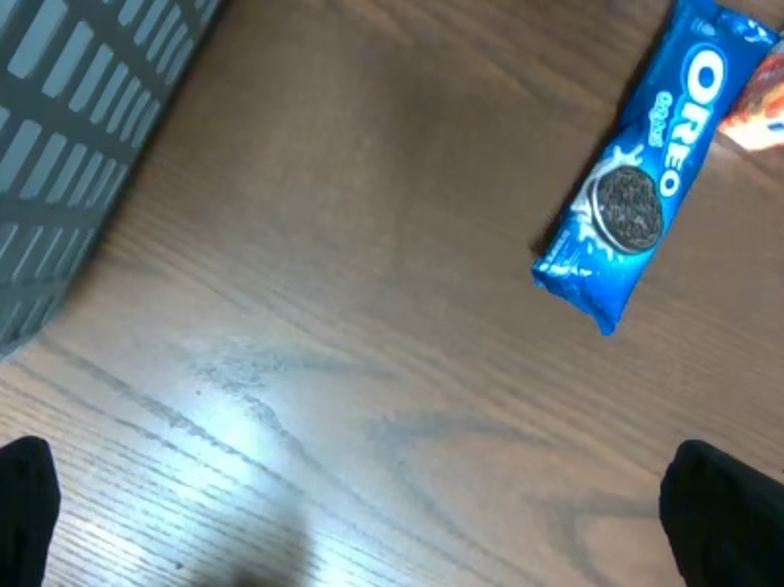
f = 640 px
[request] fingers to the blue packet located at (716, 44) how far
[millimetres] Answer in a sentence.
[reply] Right now, the blue packet located at (716, 44) is 361 mm from the gripper tips.
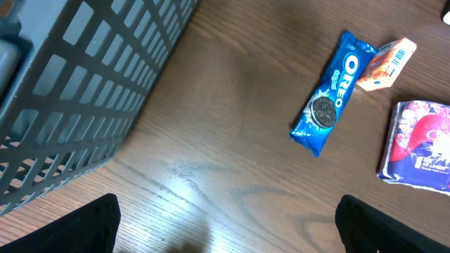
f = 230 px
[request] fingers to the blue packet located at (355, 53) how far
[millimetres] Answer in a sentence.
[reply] Right now, the blue packet located at (355, 53) is 357 mm from the gripper tips.
